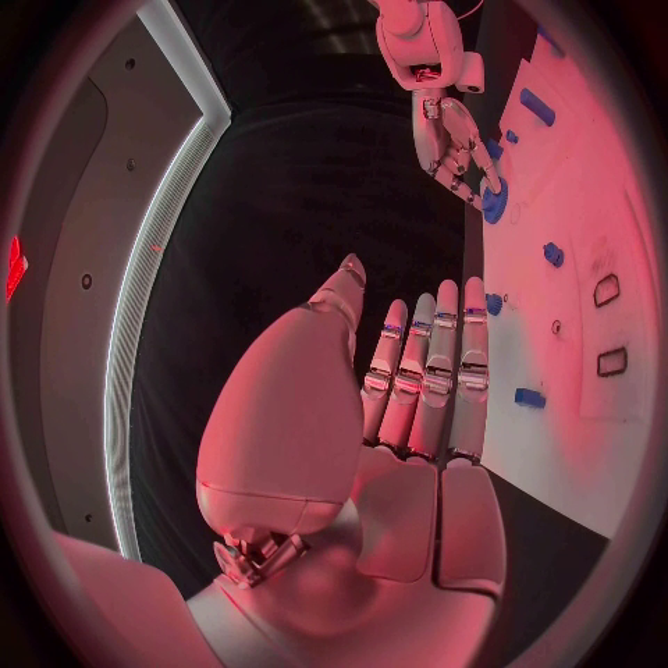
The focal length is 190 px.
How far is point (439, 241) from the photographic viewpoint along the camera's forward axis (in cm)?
54.9

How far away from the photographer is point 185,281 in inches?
28.14

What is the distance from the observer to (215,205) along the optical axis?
0.748 meters

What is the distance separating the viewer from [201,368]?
0.649m

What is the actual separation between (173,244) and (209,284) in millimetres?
450

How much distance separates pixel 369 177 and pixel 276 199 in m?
0.381

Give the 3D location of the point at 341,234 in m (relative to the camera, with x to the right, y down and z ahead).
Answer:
(0.016, -0.272, 0.611)

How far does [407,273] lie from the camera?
0.556 meters

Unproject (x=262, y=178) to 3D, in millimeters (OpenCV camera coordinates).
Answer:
(-343, -571, 717)

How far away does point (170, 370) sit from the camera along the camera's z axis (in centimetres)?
67.5

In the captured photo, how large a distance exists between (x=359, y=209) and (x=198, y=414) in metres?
0.902

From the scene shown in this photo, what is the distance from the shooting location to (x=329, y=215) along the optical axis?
0.630 meters

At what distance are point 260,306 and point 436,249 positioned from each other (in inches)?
24.25

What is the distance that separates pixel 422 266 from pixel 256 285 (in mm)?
571

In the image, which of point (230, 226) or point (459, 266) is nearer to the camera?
point (459, 266)

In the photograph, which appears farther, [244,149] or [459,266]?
[244,149]

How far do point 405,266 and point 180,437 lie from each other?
1.086 metres

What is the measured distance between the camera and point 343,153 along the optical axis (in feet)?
2.185

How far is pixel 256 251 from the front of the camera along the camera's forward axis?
662 millimetres

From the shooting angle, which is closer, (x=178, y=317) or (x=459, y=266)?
(x=459, y=266)

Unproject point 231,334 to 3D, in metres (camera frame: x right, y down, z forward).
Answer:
(-0.391, 0.002, 0.639)
